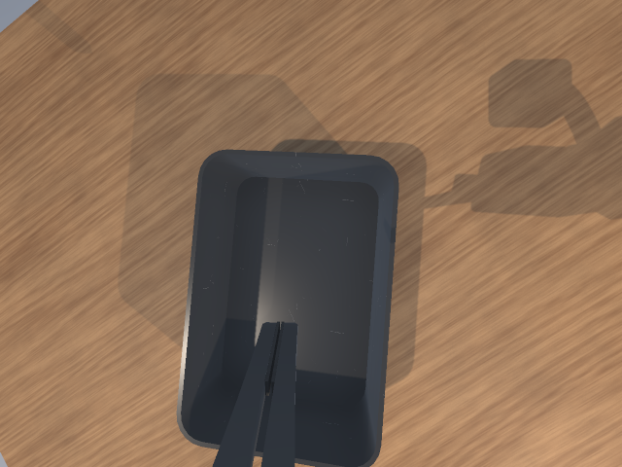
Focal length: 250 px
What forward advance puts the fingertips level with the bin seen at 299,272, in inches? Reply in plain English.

The remaining forward travel before the fingers are even with the bin seen at 299,272 is 5.3 in.

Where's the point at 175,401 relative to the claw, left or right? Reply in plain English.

To reach the point at 175,401, the hand has to go left.

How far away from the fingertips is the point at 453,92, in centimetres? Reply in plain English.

From the end effector fingertips to the point at 453,92 it is 25.7 cm.

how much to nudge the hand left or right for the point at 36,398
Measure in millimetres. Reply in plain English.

To be in line with the point at 36,398, the fingertips should slide 277 mm to the left.

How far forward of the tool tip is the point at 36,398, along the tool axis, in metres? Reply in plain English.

The approach depth from the fingertips to the point at 36,398 is about 0.123 m.

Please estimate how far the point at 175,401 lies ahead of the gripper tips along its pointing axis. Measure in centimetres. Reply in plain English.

Only counting the approach direction, the point at 175,401 is forward of the fingertip plane by 10.9 cm.

